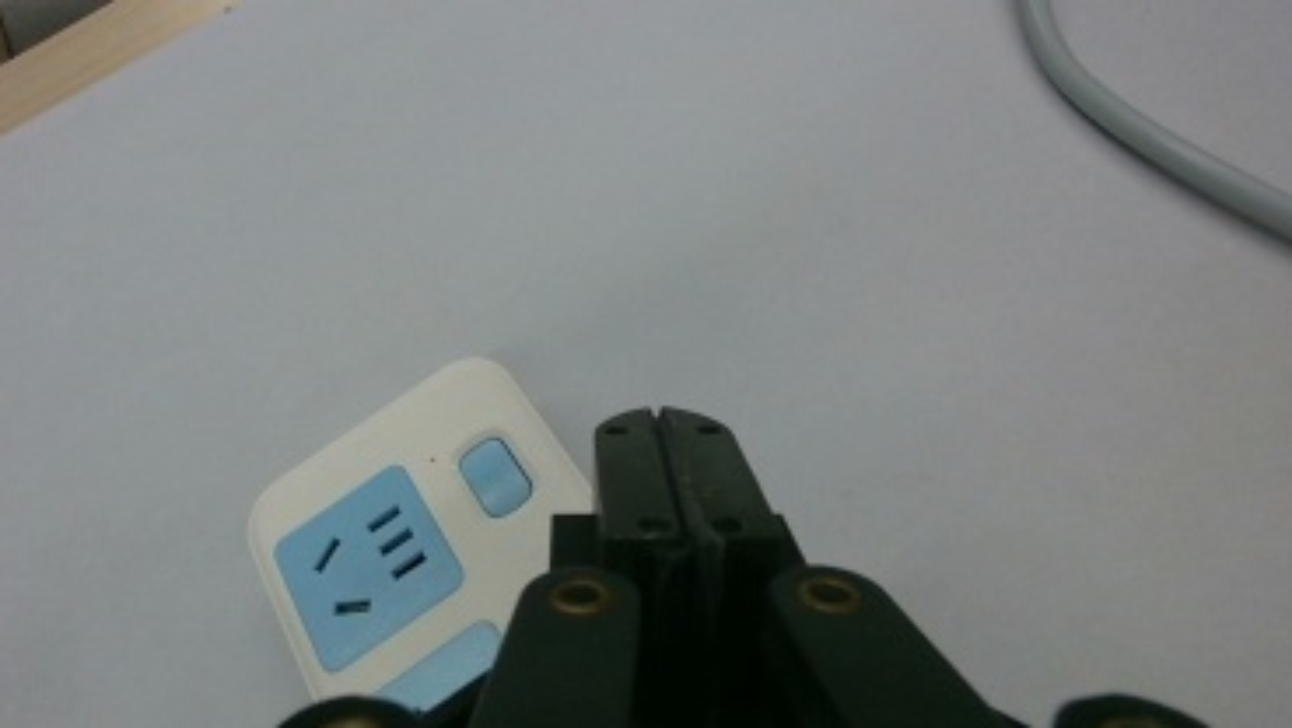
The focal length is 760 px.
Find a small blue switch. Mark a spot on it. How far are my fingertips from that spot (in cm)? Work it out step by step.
Where the fingertips would meet: pixel (660, 471), depth: about 11.4 cm
Small blue switch: pixel (495, 474), depth: about 16.4 cm
Forward = object depth - fingertip depth = 16.4 - 11.4 = 5.0 cm
Right of the fingertips: about -3.1 cm
Down from the fingertips: about 0.4 cm
Straight-line distance = sqrt(forward^2 + right^2 + down^2) = sqrt(5.0^2 + (-3.1)^2 + 0.4^2) = 5.9 cm
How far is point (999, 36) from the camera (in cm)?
22.8
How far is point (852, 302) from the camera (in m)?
0.20
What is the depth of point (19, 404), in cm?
24.0
